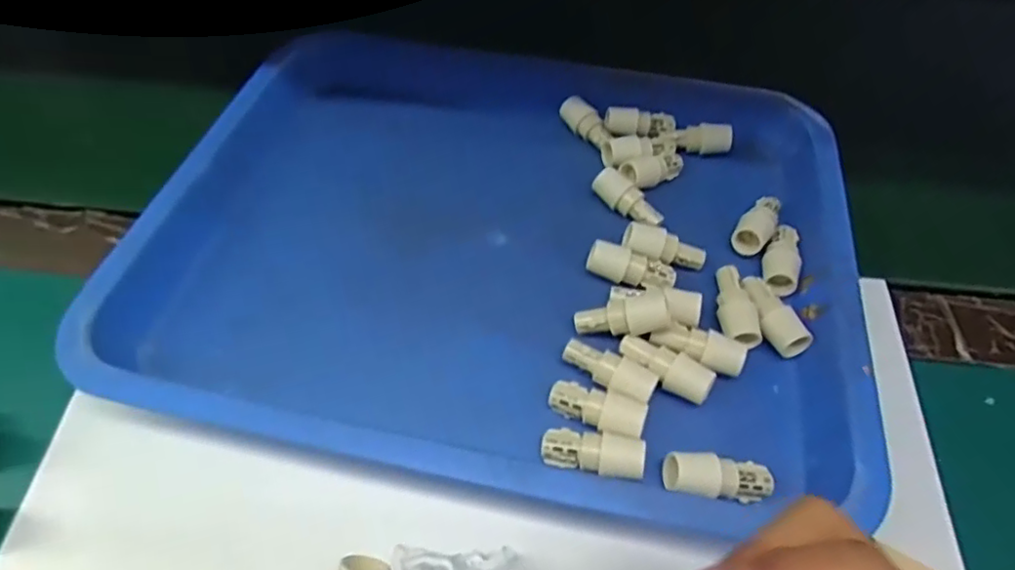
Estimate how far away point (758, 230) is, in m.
0.406
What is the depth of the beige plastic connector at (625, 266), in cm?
38.3
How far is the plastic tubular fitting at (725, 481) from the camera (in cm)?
31.4
